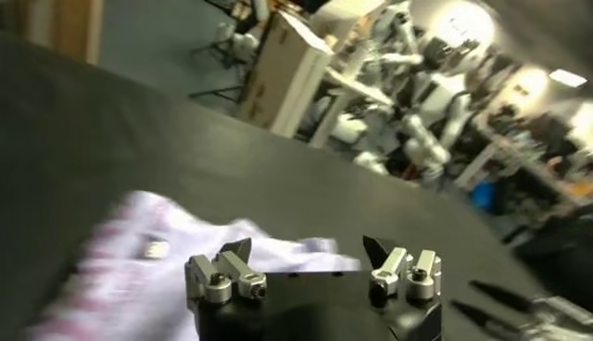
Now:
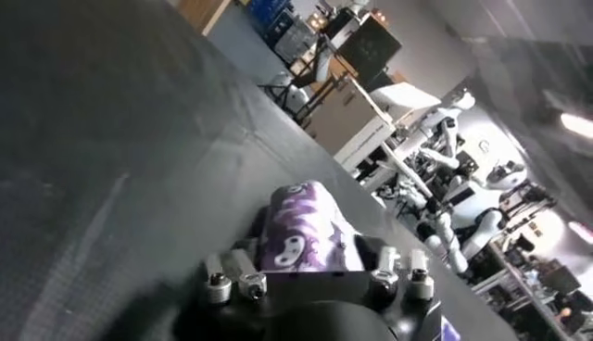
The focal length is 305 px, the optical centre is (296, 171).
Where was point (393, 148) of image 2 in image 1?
[341, 71]
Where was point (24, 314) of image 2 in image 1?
out of view
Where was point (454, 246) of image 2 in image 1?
[429, 143]
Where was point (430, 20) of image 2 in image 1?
out of view
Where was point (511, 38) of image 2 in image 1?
out of view
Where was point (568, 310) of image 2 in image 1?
[559, 158]
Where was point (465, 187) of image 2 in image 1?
[429, 81]
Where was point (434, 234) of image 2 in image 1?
[409, 138]
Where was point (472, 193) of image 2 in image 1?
[435, 85]
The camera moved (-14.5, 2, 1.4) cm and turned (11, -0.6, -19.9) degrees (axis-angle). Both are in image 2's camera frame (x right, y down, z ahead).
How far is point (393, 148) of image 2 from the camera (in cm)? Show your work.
Match in image 1: (341, 71)
Lens distortion: small
With the camera's turn undone = (341, 71) rotated by (-11, 0.6, 19.9) degrees = (363, 152)
Disparity in x = 363 - 393 = -30 px
Pixels from centre = 363 - 296 = 67 px
Depth = (focal length * move right - pixels from centre * move ahead) / disparity = (305 * (-14.5) - 67 * 1.4) / (-30) = (-4422.5 - 93.8) / (-30) = -4516.3 / (-30) = 150.5 cm
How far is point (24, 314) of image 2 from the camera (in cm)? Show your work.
Match in image 1: out of view, so can't triangulate
Depth ≈ 11.2 cm
